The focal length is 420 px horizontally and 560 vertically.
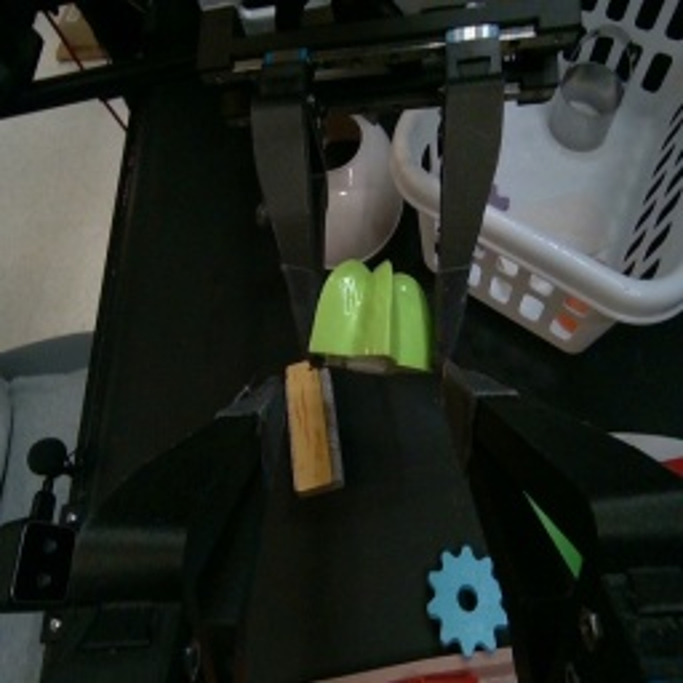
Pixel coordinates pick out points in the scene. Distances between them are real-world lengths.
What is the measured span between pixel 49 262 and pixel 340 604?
1.376 m

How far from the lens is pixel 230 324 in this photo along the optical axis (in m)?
0.395

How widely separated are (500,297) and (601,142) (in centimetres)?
18.1

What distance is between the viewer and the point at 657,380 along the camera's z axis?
0.333m

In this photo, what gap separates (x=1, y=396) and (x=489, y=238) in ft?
1.906

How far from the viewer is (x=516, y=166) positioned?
1.349ft

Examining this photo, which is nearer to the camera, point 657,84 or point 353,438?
point 353,438

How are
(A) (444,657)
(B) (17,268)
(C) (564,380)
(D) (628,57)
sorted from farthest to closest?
(B) (17,268), (D) (628,57), (C) (564,380), (A) (444,657)

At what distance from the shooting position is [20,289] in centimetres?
125.7

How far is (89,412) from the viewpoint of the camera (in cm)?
37.6

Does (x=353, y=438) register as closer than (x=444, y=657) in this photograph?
No

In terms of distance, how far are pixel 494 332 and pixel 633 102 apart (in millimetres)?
243

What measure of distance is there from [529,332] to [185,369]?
12.06 inches

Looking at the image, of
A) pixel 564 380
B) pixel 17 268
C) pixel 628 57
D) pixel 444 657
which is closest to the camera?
pixel 444 657

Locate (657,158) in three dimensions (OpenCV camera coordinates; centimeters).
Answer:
(28.6, -12.3, 37.8)

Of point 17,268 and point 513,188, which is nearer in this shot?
point 513,188

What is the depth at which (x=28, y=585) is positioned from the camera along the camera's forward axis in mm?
291

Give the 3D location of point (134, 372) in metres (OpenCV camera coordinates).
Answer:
(-0.195, 0.023, 0.389)

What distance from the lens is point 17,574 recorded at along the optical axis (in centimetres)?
28.4

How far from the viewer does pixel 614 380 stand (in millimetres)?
337

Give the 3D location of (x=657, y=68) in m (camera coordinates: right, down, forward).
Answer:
(0.310, -0.201, 0.410)

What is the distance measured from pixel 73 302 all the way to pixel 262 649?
120.9 centimetres

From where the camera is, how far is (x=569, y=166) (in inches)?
15.93
